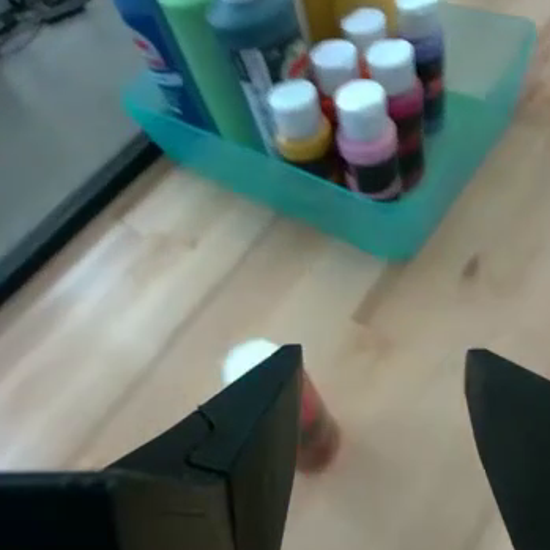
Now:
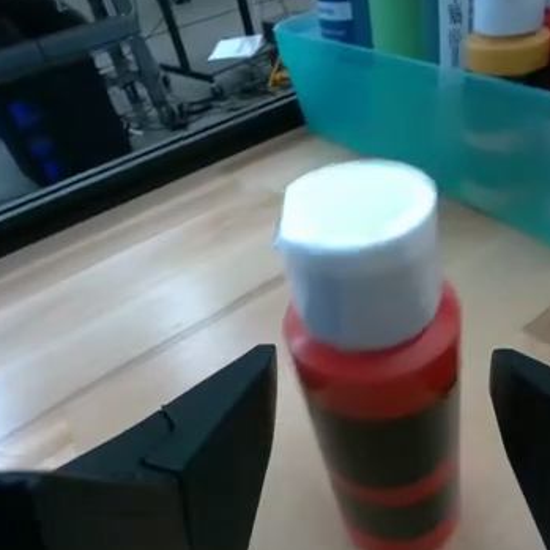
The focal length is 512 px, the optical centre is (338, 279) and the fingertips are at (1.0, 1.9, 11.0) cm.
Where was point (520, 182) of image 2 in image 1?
[331, 219]
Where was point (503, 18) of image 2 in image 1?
[294, 127]
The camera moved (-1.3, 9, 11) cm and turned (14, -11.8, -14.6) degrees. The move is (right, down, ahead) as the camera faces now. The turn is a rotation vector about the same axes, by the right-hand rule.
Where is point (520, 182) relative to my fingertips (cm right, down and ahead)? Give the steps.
Same point in image 1: (331, 219)
Lens distortion: small
Corrected for the turn = (331, 219) rotated by (-14, 11.8, 14.6) degrees = (437, 358)
Parallax in y = 358 - 182 = 176 px
Pixels from centre = 358 - 279 = 79 px
Depth = (focal length × move down - pixels from centre × move ahead) / parallax = (512 × 9 - 79 × 11) / 176 = (4608 - 869) / 176 = 3739 / 176 = 21.2 cm
Right of the camera = (x - centre x) × depth / focal length = (520 - 338) × 21.2 / 512 = 7.5 cm
Down from the camera = (y - centre y) × depth / focal length = (182 - 279) × 21.2 / 512 = -4.0 cm
From the fingertips = (right, down, depth) - fingertips = (7.5, -4.0, 21.2) - (1.0, 1.9, 11.0) = (6.5, -5.9, 10.2) cm
Would the fingertips close on that exact spot? no
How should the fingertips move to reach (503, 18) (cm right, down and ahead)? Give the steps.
Same point in image 1: (294, 127)
Lens distortion: small
Corrected for the turn = (294, 127) rotated by (-14, 11.8, 14.6) degrees = (422, 262)
Parallax in y = 262 - 18 = 244 px
Pixels from centre = 262 - 279 = -17 px
Depth = (focal length × move down - pixels from centre × move ahead) / parallax = (512 × 9 - (-17) × 11) / 244 = (4608 - (-187)) / 244 = 4795 / 244 = 19.7 cm
Right of the camera = (x - centre x) × depth / focal length = (503 - 338) × 19.7 / 512 = 6.3 cm
Down from the camera = (y - centre y) × depth / focal length = (18 - 279) × 19.7 / 512 = -10.0 cm
From the fingertips = (right, down, depth) - fingertips = (6.3, -10.0, 19.7) - (1.0, 1.9, 11.0) = (5.3, -11.9, 8.7) cm
Would the fingertips close on that exact spot? no
